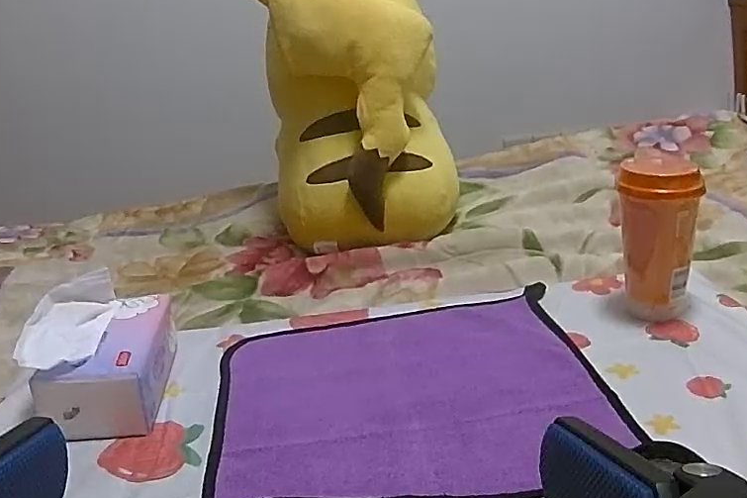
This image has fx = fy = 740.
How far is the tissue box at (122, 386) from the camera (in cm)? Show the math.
True size ≈ 7.5 cm
Edges: (97, 348), (150, 427)
Apparent size = sqrt((150 - 97)^2 + (427 - 348)^2) = 95 px
Depth = focal length * true size / apparent size = 740 * 7.5 / 95 = 58.4 cm
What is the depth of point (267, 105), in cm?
192.8
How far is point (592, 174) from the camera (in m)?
1.092
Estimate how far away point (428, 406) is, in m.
0.543
